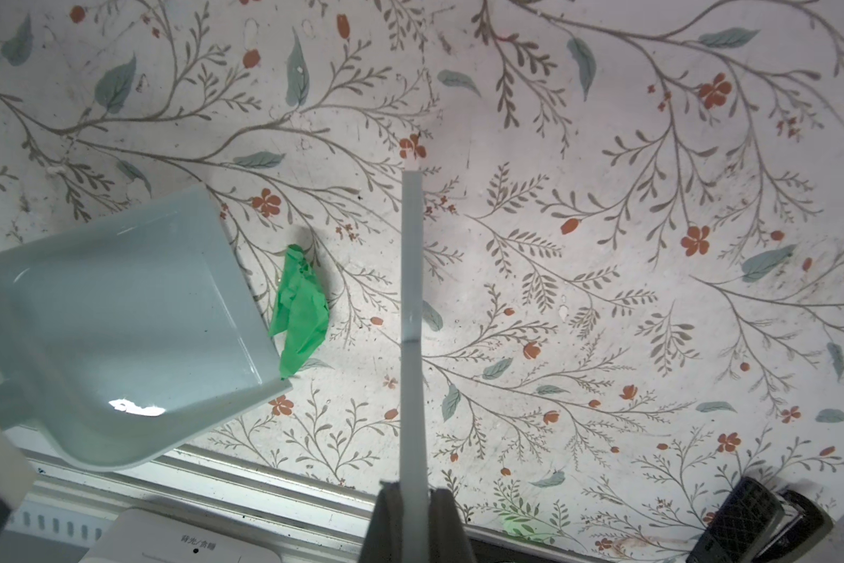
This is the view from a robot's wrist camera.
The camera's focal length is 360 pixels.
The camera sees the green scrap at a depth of 218 mm.
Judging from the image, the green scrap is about 71 mm long.
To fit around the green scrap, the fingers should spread 33 mm.
